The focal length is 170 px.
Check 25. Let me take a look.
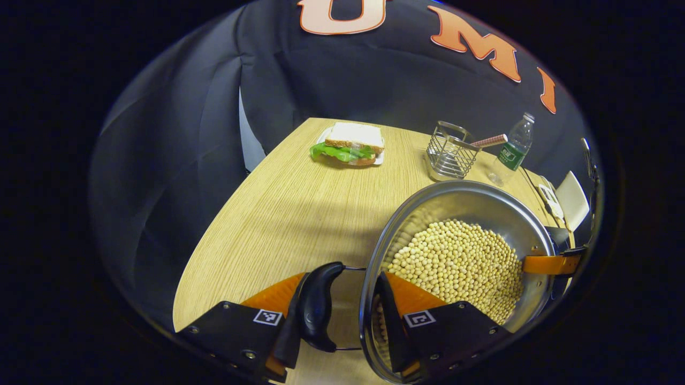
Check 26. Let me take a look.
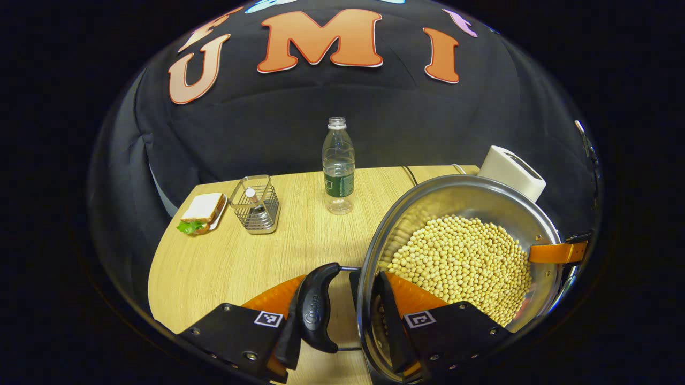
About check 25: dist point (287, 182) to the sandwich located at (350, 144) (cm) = 14
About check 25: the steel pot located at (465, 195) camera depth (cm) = 18
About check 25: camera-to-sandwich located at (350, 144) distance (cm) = 30
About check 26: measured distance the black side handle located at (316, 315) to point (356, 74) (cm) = 46
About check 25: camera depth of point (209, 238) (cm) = 19
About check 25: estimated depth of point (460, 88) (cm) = 32
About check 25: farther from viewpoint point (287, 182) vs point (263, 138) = point (263, 138)
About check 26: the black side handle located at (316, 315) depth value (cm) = 8
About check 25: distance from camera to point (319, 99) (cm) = 53
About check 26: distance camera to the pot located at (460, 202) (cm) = 19
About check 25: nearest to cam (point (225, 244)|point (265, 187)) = point (225, 244)
